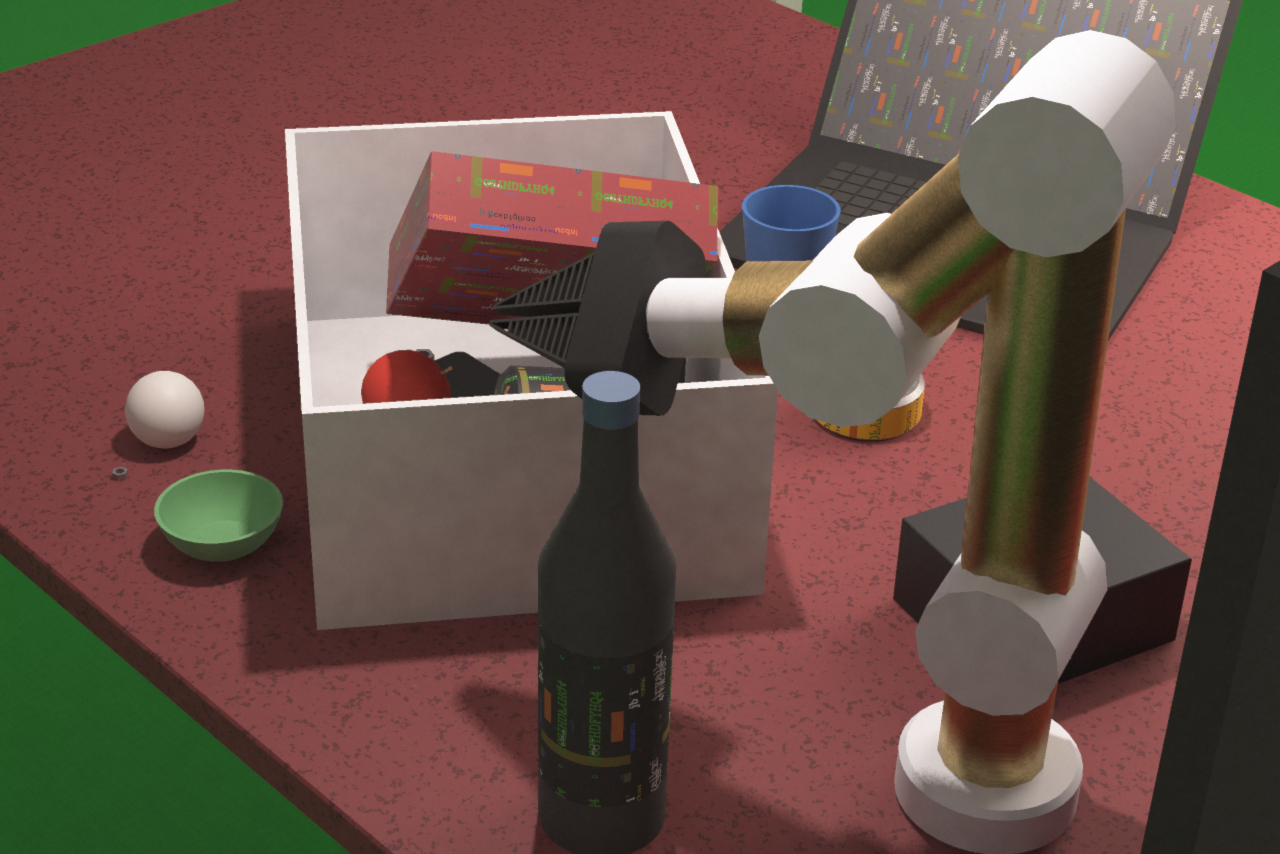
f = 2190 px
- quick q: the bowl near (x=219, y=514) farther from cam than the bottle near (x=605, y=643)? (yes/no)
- yes
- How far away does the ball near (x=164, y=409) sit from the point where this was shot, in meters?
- The distance between the lens and the ball near (x=164, y=409) is 1.58 m.
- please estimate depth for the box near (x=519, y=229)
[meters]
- The box near (x=519, y=229) has a depth from the camera of 1.47 m.
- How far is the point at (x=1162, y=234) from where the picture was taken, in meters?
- The scene depth at the point at (x=1162, y=234) is 1.91 m.
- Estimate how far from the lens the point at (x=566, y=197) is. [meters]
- The distance from the camera to the point at (x=566, y=197) is 1.49 m.
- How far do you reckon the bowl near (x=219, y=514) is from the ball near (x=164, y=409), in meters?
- From the bowl near (x=219, y=514) to the ball near (x=164, y=409) it is 0.10 m.
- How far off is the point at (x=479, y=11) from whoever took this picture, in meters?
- The image puts the point at (x=479, y=11) at a depth of 2.30 m.
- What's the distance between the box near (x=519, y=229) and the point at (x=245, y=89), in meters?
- The distance of the box near (x=519, y=229) from the point at (x=245, y=89) is about 0.75 m.
